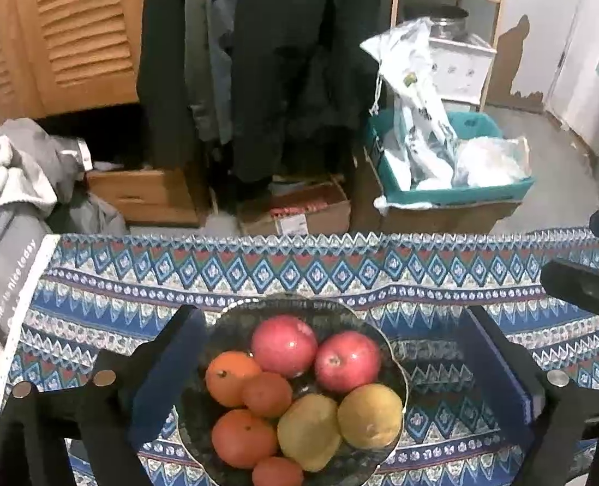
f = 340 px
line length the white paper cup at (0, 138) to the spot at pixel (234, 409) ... Not in view
extra camera distance the spot at pixel (247, 121) compared to the table at (442, 272) ... 11.2 cm
dark bowl position in the image ... (390, 357)
closest between the spot at pixel (238, 469) and the spot at pixel (509, 18) ... The spot at pixel (238, 469)
dist the spot at pixel (151, 284) to the spot at pixel (577, 347) ... 63.6 cm
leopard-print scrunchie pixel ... No leopard-print scrunchie visible
